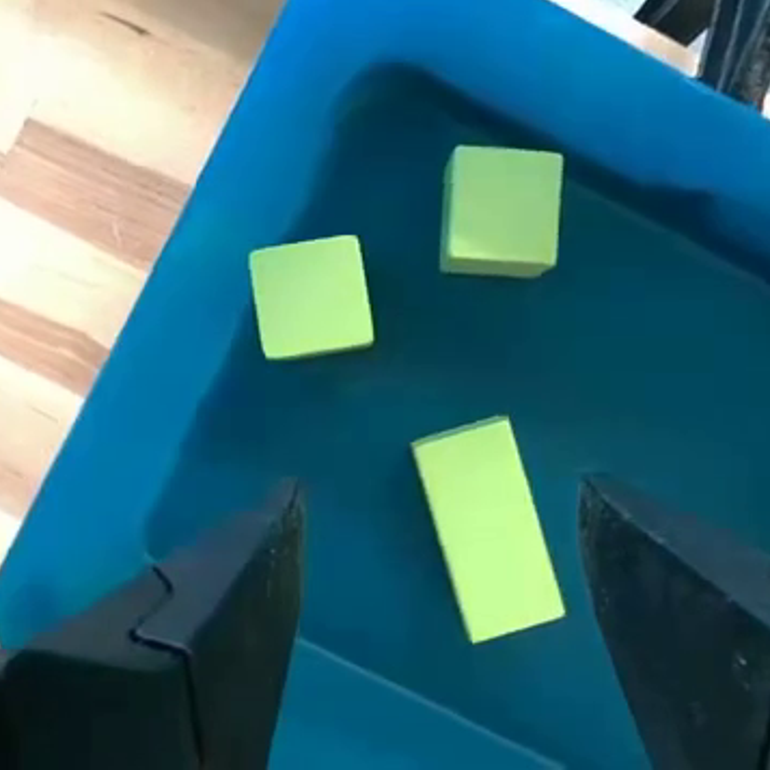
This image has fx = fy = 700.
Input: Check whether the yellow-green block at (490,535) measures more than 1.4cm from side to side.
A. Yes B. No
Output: A. Yes
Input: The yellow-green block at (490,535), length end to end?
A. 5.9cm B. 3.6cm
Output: A. 5.9cm
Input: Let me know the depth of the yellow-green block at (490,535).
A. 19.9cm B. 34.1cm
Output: A. 19.9cm
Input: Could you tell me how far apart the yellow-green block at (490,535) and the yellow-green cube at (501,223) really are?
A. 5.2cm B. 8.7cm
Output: B. 8.7cm
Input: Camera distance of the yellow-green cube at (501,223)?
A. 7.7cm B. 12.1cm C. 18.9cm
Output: C. 18.9cm
